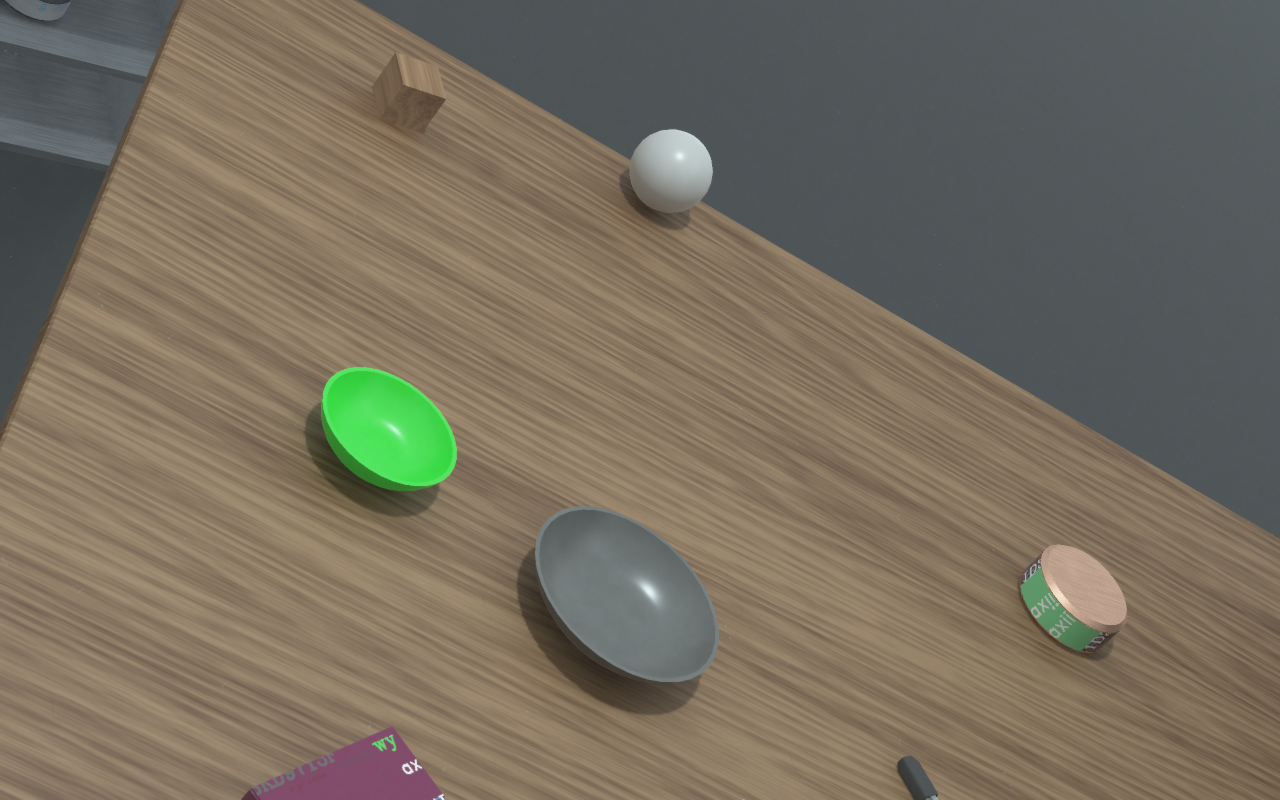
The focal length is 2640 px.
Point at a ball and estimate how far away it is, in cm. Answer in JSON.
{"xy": [671, 171], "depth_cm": 208.5}
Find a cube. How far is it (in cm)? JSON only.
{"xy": [408, 92], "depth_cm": 197.9}
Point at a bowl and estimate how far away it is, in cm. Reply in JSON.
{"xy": [625, 596], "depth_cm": 177.4}
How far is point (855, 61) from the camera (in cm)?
440.3
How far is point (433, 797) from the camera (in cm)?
152.2
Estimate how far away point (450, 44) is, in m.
3.715
